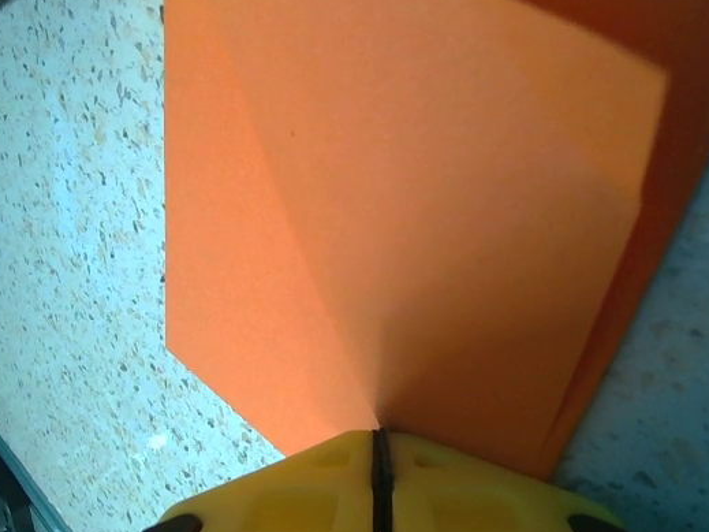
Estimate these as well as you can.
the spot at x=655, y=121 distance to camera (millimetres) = 52
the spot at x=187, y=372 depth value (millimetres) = 138
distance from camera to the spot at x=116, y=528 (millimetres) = 216
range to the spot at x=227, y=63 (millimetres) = 94
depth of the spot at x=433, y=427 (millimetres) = 84
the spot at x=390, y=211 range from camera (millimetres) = 77
